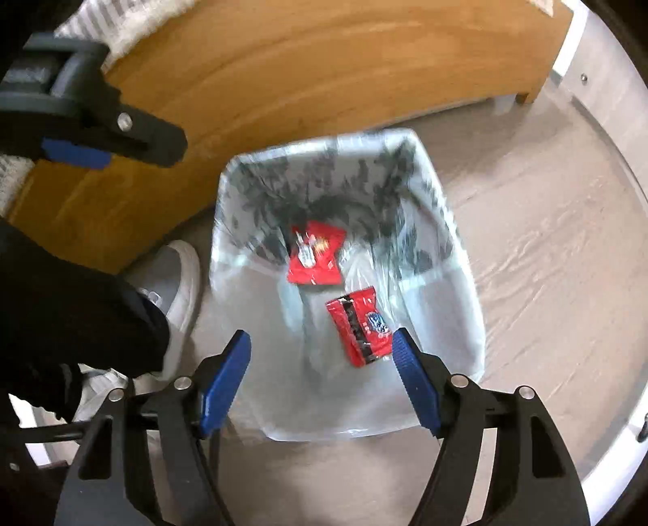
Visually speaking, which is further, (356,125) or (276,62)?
(356,125)

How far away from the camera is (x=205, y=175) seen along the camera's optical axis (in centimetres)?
31.7

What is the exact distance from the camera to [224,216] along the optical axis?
210 mm

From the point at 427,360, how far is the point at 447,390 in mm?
18

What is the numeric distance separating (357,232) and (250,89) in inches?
9.23

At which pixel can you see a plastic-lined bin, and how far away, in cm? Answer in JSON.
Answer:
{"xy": [466, 291], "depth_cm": 16.1}

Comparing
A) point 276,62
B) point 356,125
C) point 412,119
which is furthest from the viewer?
point 412,119

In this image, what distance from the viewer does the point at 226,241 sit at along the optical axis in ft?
0.690

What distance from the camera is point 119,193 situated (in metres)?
0.255

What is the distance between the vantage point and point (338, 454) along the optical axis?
28.8cm

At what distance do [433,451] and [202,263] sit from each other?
477 mm

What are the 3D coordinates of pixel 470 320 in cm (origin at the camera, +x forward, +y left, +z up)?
(16.0, -11.1, -3.9)

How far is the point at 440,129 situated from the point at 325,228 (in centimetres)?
34.1

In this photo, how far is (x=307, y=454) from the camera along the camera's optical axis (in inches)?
11.54

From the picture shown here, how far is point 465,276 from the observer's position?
0.531 ft

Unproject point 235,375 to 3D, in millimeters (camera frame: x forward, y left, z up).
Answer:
(93, 36, -45)

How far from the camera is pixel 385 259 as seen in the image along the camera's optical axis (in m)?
0.312
